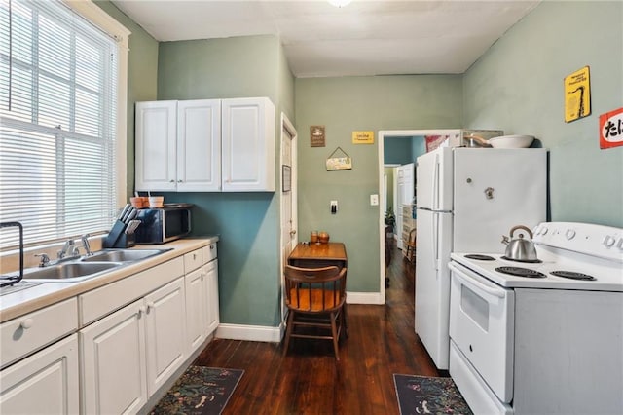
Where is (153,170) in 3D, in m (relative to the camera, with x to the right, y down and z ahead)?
(-1.30, -0.30, 2.37)

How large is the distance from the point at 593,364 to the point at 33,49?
328 cm

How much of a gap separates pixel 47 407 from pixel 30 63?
5.62 ft

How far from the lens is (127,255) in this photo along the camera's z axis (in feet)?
6.45

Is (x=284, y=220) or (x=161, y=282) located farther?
(x=284, y=220)

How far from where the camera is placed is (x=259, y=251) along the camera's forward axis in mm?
2535

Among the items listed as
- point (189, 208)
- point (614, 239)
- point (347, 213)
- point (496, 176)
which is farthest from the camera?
point (347, 213)

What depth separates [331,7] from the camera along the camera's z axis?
2193 millimetres

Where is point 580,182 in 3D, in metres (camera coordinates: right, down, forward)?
(1.64, -0.15, 1.76)

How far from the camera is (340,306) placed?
2.28m

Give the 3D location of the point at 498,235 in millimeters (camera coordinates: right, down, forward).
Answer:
(1306, 193, 2008)

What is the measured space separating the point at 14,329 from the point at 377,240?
3026mm

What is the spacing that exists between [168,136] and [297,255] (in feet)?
5.02

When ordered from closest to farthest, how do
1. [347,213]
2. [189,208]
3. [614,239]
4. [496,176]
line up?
[614,239] → [496,176] → [189,208] → [347,213]

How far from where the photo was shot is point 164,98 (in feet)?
8.58

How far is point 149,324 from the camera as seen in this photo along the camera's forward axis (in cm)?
164

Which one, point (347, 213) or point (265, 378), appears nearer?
point (265, 378)

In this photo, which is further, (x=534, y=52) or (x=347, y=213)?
(x=347, y=213)

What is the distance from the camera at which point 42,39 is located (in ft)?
5.43

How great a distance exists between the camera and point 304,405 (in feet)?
5.80

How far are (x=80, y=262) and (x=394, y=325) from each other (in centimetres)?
262

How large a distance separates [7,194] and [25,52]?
0.78 meters

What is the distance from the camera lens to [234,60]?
101 inches
